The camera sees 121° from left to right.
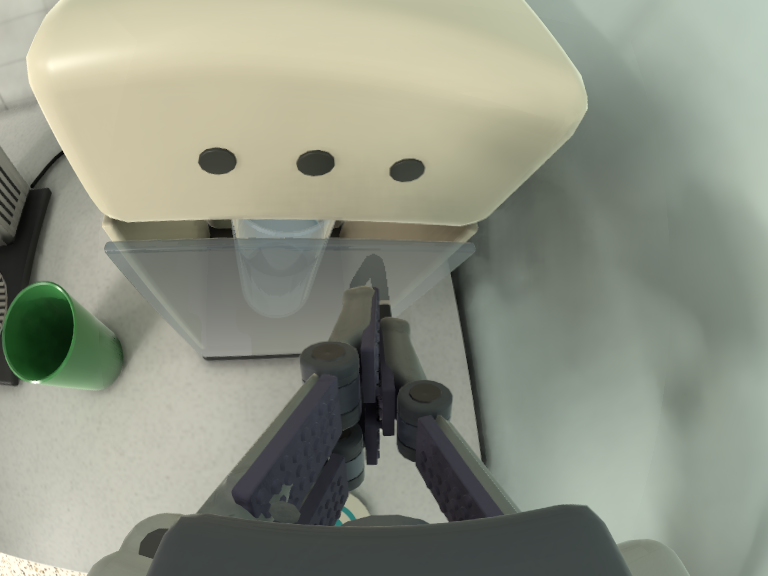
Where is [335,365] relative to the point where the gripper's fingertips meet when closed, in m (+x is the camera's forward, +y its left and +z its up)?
(-0.047, 0.009, 0.007)

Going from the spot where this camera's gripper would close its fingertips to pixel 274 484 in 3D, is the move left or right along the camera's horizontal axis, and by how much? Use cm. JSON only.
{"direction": "left", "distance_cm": 1.6}

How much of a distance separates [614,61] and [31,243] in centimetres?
59.3

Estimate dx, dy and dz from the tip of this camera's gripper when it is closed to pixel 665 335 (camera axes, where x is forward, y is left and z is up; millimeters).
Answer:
(56, -185, -5)

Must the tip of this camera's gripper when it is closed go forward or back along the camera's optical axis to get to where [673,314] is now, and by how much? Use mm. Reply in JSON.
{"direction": "forward", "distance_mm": 50}

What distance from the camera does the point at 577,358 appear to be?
0.263 metres

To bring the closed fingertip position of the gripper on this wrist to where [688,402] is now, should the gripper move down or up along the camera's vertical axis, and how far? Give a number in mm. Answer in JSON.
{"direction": "down", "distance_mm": 46}

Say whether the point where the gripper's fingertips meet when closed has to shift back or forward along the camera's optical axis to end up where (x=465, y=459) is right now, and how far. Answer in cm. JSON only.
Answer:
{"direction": "back", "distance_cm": 5.9}

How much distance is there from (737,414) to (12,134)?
84.0 centimetres

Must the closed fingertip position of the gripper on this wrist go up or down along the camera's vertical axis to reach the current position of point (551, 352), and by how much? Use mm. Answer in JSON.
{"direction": "down", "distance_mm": 31}

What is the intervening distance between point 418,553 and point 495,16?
106 mm

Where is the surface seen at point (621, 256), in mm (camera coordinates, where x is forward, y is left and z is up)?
(222, -169, 22)

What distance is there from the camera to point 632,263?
0.697 ft

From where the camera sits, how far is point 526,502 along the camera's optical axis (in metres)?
0.306

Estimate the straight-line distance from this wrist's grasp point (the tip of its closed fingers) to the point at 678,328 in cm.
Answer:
19.3

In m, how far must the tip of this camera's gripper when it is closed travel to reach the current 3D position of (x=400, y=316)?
0.272

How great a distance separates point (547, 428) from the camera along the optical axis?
29.1cm

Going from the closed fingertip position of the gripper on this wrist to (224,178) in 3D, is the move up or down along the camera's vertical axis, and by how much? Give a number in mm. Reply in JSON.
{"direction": "up", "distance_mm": 54}

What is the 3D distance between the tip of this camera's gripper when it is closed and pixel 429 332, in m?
0.281

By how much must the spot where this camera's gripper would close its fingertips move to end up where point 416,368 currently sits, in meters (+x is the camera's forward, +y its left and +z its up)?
(-0.022, -0.012, 0.001)
